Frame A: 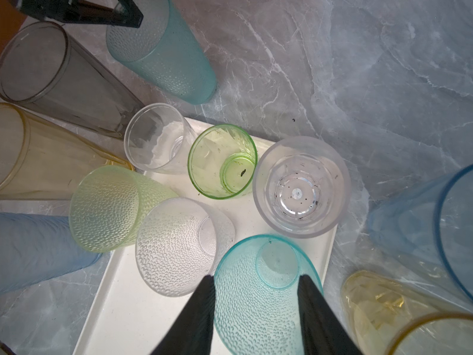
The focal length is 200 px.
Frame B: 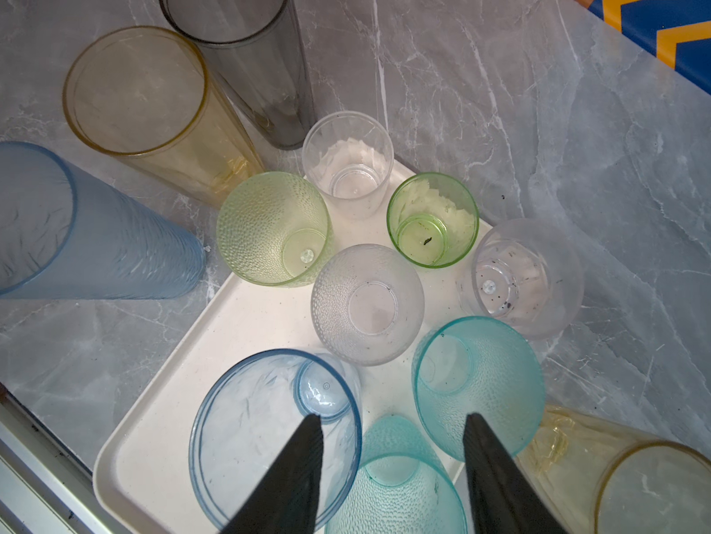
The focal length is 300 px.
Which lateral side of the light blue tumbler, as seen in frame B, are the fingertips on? left
